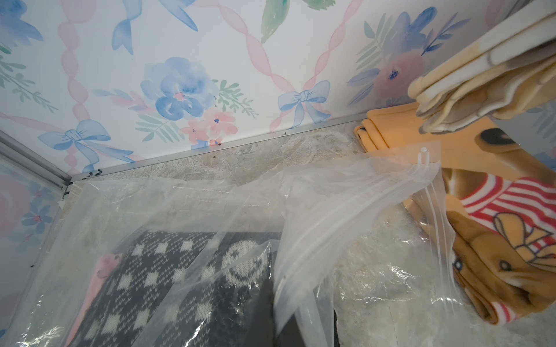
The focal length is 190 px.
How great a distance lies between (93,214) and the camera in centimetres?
45.0

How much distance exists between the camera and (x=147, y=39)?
35.6 cm

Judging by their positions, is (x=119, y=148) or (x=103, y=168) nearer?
(x=119, y=148)

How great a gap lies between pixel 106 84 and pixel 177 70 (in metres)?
0.144

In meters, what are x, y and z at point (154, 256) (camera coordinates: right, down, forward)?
(-0.177, 0.111, 0.288)

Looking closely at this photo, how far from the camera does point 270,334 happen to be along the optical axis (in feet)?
0.212

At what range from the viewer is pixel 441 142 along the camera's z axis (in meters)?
0.451

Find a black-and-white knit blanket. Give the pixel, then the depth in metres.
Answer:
(168, 276), 0.264 metres

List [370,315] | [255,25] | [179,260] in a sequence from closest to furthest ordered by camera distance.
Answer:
1. [179,260]
2. [370,315]
3. [255,25]

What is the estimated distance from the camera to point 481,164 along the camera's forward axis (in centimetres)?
41.1

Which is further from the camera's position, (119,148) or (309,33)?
(119,148)

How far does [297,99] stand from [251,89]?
0.412ft

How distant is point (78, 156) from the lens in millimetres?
502

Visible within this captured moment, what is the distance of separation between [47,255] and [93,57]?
39.4 centimetres

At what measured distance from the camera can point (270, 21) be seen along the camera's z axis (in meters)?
0.375

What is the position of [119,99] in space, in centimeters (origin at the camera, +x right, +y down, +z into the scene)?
(-33.6, -15.8, 42.2)

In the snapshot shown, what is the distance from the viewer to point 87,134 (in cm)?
46.3
